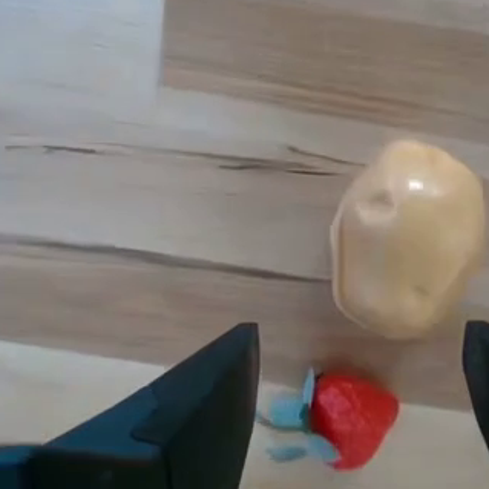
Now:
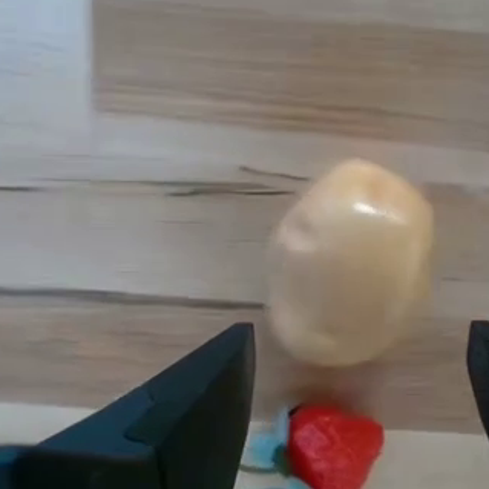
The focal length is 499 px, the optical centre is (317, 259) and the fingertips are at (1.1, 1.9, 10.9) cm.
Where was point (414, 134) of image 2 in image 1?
[450, 128]
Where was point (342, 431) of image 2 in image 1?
[363, 398]
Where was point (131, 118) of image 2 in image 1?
[191, 94]
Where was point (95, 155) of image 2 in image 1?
[156, 125]
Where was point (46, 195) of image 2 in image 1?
[107, 158]
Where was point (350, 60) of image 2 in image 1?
[395, 55]
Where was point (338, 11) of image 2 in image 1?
[387, 9]
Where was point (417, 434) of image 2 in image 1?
[429, 410]
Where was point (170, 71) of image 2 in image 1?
[232, 53]
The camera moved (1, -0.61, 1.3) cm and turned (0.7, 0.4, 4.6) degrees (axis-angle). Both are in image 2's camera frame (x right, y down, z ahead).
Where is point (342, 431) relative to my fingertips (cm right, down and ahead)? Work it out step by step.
Match in image 1: (363, 398)
Lens distortion: small
With the camera's turn undone = (363, 398) rotated by (-0.7, -0.4, -4.6) degrees = (371, 400)
Disparity in y = 400 − 431 = -31 px
Pixels from centre = 400 − 259 = 141 px
Depth = (focal length × move down − pixels from centre × move ahead) ÷ disparity = (499 × (-0.61) − 141 × 1.3) ÷ (-31) = (-304.39 − 183.3) ÷ (-31) = -487.69 ÷ (-31) = 15.7 cm
Right of the camera = (x − centre x) × depth ÷ focal length = (342 − 317) × 15.7 ÷ 499 = 0.8 cm
Down from the camera = (y − centre y) × depth ÷ focal length = (431 − 259) × 15.7 ÷ 499 = 5.4 cm
Offset = (right, down, depth) − fingertips = (0.8, 5.4, 15.7) − (1.1, 1.9, 10.9) = (-0.3, 3.5, 4.8) cm
If I closed now, would that point be between the fingertips? no
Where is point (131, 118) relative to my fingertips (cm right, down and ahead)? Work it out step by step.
Match in image 1: (191, 94)
Lens distortion: small
With the camera's turn undone = (191, 94) rotated by (-0.7, -0.4, -4.6) degrees = (175, 111)
Disparity in x = 175 − 131 = 44 px
Pixels from centre = 175 − 317 = -142 px
Depth = (focal length × move right − pixels from centre × move ahead) ÷ disparity = (499 × 1 − (-142) × 1.3) ÷ 44 = (499 − (-184.6)) ÷ 44 = 683.6 ÷ 44 = 15.5 cm
Right of the camera = (x − centre x) × depth ÷ focal length = (131 − 317) × 15.5 ÷ 499 = -5.8 cm
Down from the camera = (y − centre y) × depth ÷ focal length = (118 − 259) × 15.5 ÷ 499 = -4.4 cm
Offset = (right, down, depth) − fingertips = (-5.8, -4.4, 15.5) − (1.1, 1.9, 10.9) = (-6.9, -6.3, 4.6) cm
If I closed now, would that point be between the fingertips? no
